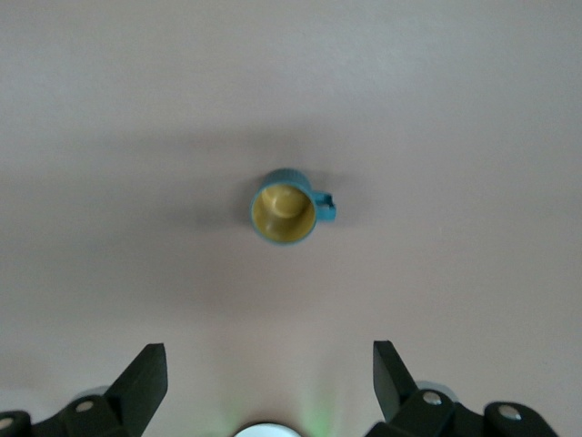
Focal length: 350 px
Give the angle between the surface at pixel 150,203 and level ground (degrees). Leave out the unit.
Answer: 0
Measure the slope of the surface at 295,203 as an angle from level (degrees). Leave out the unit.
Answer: 1
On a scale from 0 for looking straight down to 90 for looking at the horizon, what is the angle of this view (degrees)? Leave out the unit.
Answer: 19
